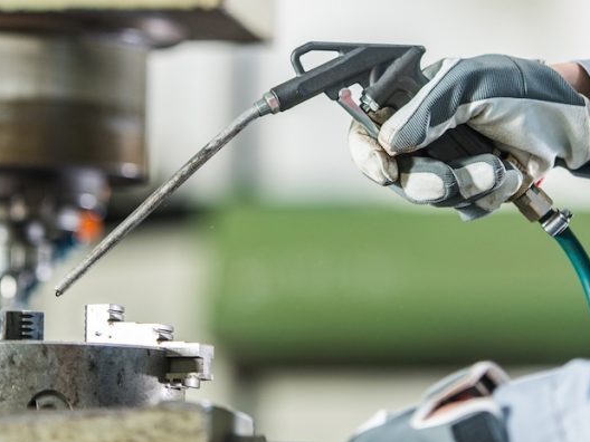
The maximum extent of the air blow gun at (336, 82) is roughly 0.33 m.
Tip to tip, the long metal nozzle measures about 0.20 m.
To grasp the long metal nozzle, the gripper must open about 0.01 m.
